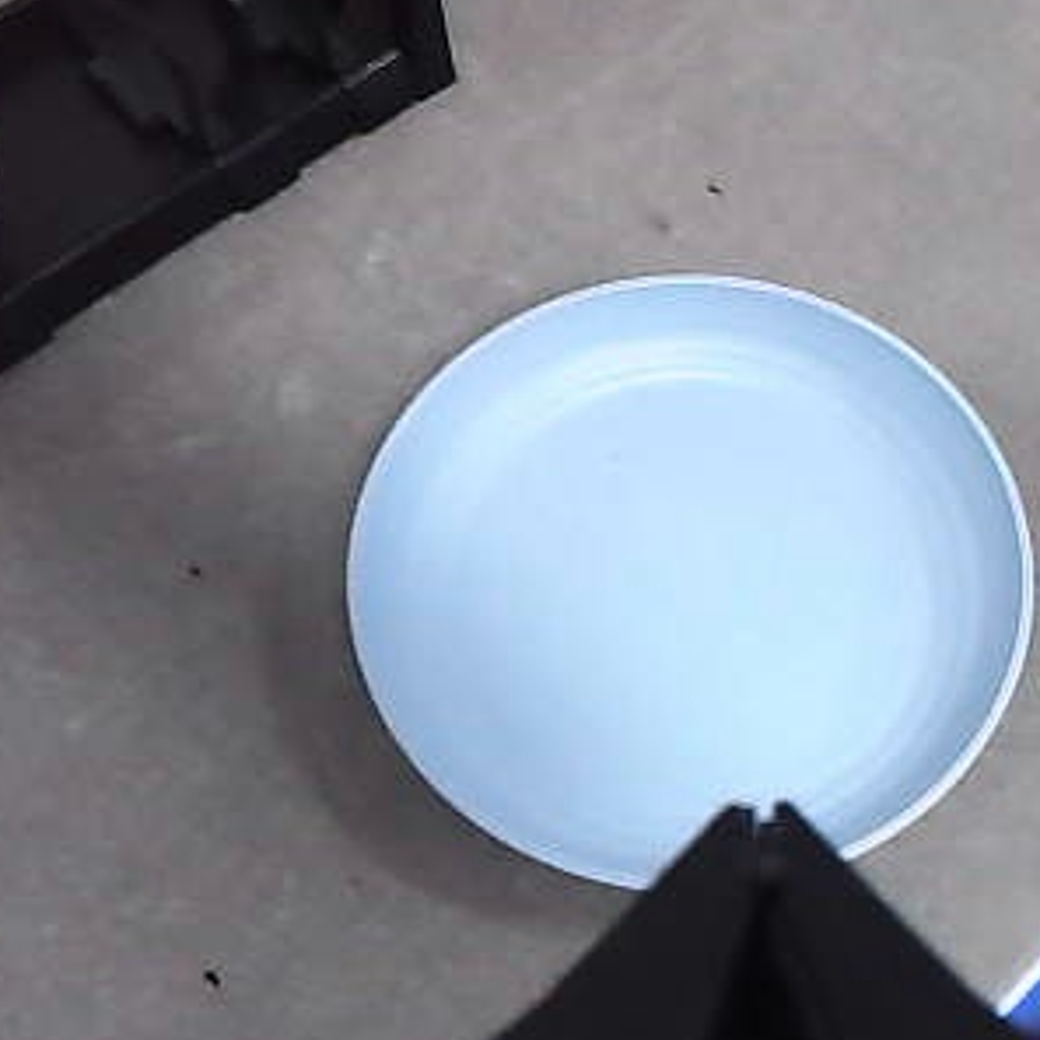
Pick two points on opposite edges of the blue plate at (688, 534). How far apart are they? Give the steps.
Physical size ≈ 19.8 cm
Edges: (351, 625), (1023, 524)
Apparent size = √((1023 - 351)² + (625 - 524)²) = 680 px
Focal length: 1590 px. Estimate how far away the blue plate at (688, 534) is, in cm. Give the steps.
Distance = focal length × physical size / apparent size = 1590 × 19.8 / 680 = 46.3 cm
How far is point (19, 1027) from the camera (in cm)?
42.2
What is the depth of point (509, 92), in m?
0.57
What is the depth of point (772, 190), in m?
0.55
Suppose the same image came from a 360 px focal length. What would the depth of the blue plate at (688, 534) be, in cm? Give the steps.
Distance = focal length × physical size / apparent size = 360 × 19.8 / 680 = 10.5 cm
